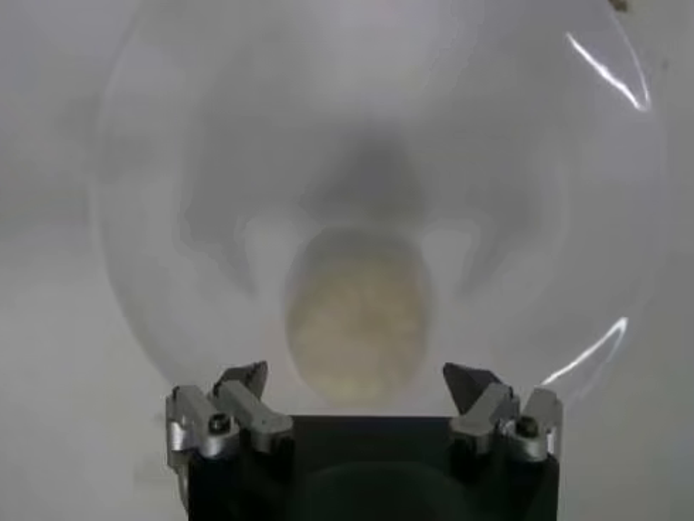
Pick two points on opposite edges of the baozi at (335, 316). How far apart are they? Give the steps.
Real size ≈ 8.5 cm
Edges: (286, 311), (428, 326)
Size in the image = √((428 - 286)² + (326 - 311)²) = 143 px
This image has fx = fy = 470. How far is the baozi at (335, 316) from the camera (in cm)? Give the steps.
Distance from the camera = focal length × real size / size in the image = 470 × 8.5 / 143 = 27.9 cm
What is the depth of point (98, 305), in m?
0.270
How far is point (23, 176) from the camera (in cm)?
26.4
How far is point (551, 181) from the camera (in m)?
0.282
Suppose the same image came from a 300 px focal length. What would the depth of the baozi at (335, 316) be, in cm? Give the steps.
Distance from the camera = focal length × real size / size in the image = 300 × 8.5 / 143 = 17.8 cm
